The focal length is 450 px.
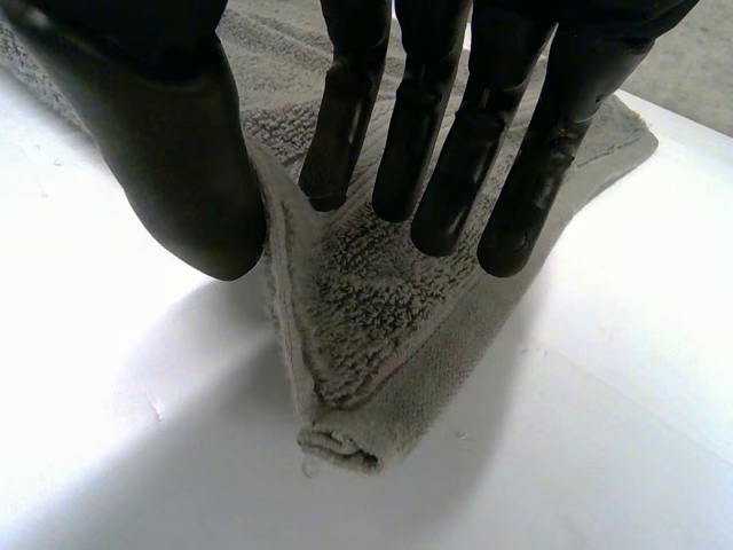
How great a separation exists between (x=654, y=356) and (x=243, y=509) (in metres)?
0.147

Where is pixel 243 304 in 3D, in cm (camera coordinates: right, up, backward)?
(-3.4, -0.9, -12.8)

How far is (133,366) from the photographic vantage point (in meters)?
0.108

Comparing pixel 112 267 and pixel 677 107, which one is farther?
pixel 677 107

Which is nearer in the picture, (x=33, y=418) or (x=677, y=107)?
(x=33, y=418)

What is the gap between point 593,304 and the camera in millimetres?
173

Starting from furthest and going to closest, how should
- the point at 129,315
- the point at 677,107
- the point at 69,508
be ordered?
the point at 677,107
the point at 129,315
the point at 69,508

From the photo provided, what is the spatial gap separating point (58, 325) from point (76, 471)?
0.123ft

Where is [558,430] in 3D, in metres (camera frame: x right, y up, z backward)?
(0.055, -0.045, -0.126)

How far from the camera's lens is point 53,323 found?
0.111 m

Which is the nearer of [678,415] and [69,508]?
[69,508]

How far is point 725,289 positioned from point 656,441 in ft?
0.402

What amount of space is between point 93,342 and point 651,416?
161 millimetres

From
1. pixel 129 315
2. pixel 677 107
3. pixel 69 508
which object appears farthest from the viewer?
pixel 677 107

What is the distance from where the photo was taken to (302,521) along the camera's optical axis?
9.3 centimetres

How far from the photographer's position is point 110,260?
0.127 m

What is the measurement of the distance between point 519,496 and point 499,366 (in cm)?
3.7

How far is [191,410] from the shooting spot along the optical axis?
0.104 m

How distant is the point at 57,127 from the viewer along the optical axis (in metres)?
0.164

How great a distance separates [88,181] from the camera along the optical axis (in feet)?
0.486

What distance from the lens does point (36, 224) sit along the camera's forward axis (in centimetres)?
13.1

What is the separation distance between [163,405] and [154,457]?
0.47 inches

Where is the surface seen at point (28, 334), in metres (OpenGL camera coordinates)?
(-0.080, -0.015, -0.107)
